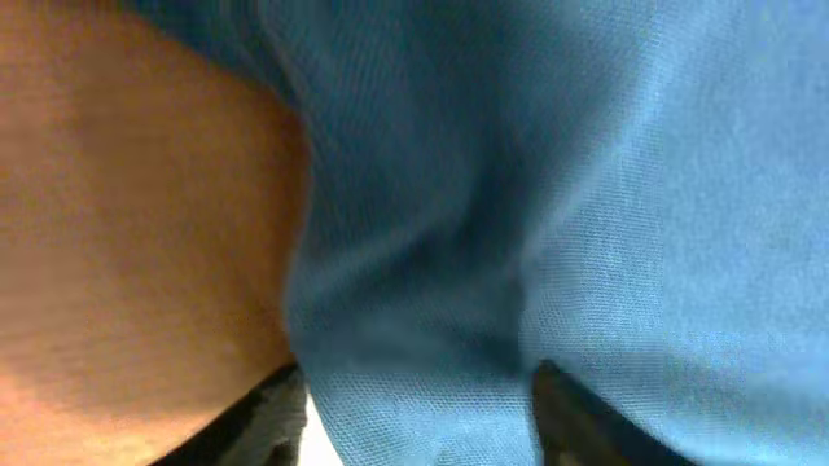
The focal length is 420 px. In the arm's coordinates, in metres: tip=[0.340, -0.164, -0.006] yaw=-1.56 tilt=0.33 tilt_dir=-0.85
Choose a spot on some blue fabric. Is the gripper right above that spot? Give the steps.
Blue fabric: pixel (567, 214)
Where the gripper would land: (411, 376)
Gap right in the image ≈ 0.036 m
Gap up in the image ≈ 0.037 m
Image right, in the arm's axes = (cos(yaw), sin(yaw)) = (cos(-1.56), sin(-1.56)) = (0.011, -1.000)
Image up, in the arm's axes = (-sin(yaw), cos(yaw)) = (1.000, 0.011)
Move = gap right × image right + gap up × image up = 0.036 × (0.011, -1.000) + 0.037 × (1.000, 0.011) = (0.037, -0.036) m
Goal = tip + move = (0.340, -0.164) + (0.037, -0.036) = (0.377, -0.200) m
Distance to move = √(0.037² + (-0.036)²) = 0.052 m
Lined up (within 0.02 m)? 0.052 ≥ 0.02, so no
